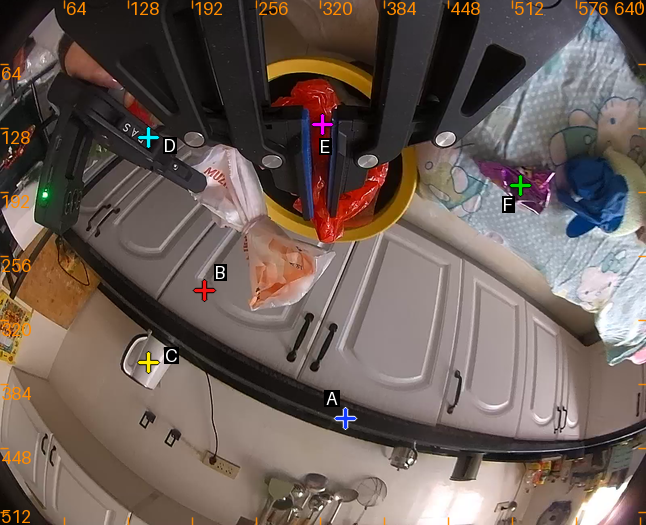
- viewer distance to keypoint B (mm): 569
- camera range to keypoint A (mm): 478
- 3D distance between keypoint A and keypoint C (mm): 774
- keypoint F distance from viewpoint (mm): 135
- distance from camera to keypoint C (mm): 740
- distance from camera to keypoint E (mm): 103
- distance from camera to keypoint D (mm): 124
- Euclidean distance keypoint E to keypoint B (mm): 565
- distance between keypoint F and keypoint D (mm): 271
